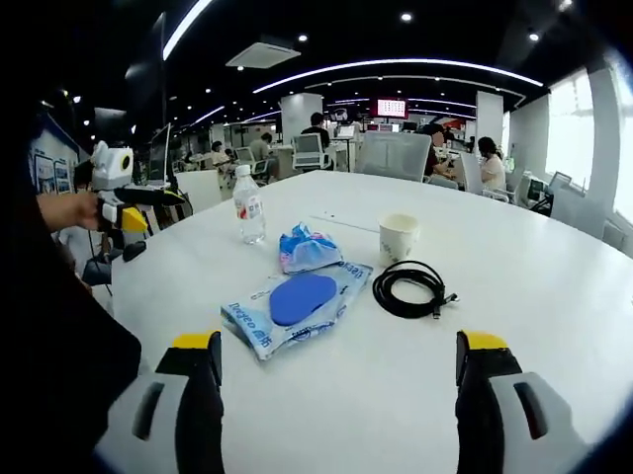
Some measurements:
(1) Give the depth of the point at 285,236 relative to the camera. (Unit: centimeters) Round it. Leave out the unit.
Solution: 44
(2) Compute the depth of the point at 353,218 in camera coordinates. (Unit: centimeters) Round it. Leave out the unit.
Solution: 58
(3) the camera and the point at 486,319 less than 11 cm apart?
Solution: Nope.
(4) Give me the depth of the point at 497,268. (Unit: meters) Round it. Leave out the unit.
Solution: 0.35
